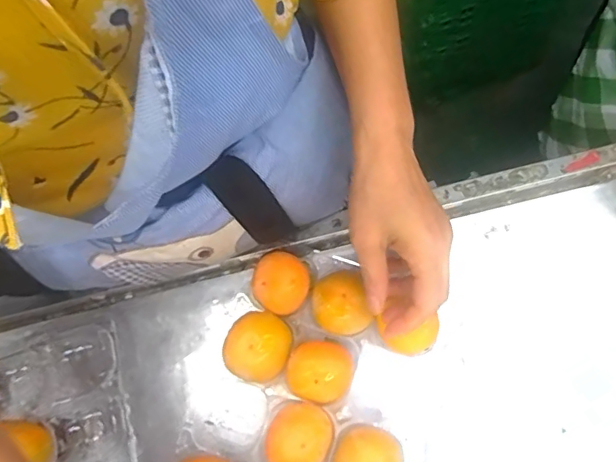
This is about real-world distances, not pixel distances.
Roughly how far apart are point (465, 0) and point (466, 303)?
859 mm

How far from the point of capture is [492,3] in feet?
3.375

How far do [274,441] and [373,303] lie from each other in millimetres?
124

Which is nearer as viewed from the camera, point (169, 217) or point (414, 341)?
point (169, 217)

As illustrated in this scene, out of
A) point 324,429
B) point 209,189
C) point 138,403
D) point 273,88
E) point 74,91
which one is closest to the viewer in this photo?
point 74,91

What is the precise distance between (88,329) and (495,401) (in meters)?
0.335

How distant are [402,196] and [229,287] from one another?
0.658 ft

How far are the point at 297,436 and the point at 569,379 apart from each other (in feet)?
0.690

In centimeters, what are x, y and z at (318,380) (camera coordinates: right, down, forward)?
(1.1, 11.0, 37.5)

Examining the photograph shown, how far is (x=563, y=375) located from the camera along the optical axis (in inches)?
14.32

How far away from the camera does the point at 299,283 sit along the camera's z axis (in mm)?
399

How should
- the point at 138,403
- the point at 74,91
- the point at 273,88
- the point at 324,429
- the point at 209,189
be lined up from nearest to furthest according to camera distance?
the point at 74,91, the point at 273,88, the point at 209,189, the point at 324,429, the point at 138,403

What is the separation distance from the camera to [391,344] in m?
0.379

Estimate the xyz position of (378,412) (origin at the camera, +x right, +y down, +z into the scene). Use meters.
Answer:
(0.058, 0.143, 0.394)

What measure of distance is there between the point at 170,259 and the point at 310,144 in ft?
0.417

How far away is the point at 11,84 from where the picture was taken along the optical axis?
0.638 feet

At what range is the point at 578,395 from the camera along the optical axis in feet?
1.165

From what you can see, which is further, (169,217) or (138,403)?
(138,403)

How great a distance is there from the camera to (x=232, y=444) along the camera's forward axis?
1.349 feet

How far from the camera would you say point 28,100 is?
207 millimetres

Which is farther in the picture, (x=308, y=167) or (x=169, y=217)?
(x=308, y=167)

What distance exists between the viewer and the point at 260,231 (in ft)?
1.238

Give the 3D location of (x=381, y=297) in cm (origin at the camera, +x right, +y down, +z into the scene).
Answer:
(5.3, 4.6, 34.0)
